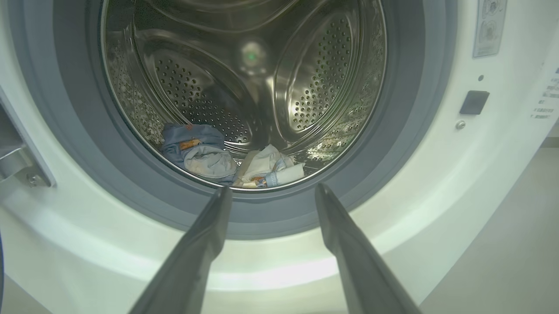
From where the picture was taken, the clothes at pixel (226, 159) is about 0.458 meters away.
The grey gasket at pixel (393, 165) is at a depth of 0.217 meters.
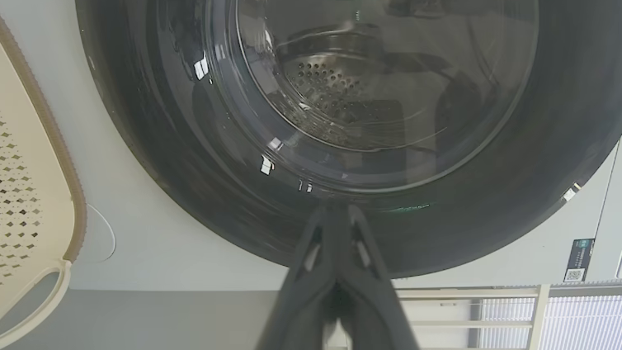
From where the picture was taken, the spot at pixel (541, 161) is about 0.366 meters away.
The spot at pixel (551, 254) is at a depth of 0.454 meters.
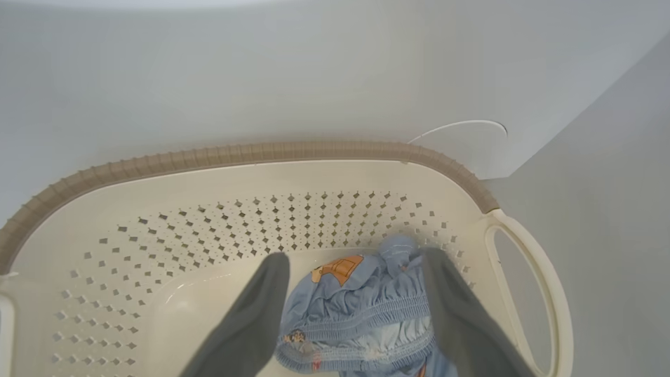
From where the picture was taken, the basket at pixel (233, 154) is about 0.243 meters away.
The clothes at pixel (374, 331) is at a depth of 0.263 meters.
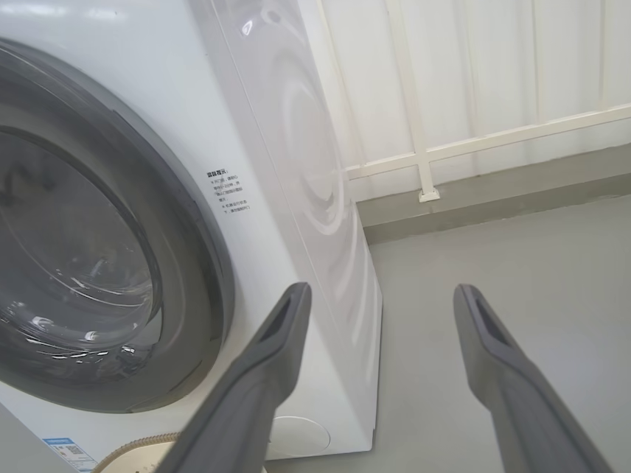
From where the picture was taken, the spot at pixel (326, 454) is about 0.576 meters away.
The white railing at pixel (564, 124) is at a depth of 1.120 meters.
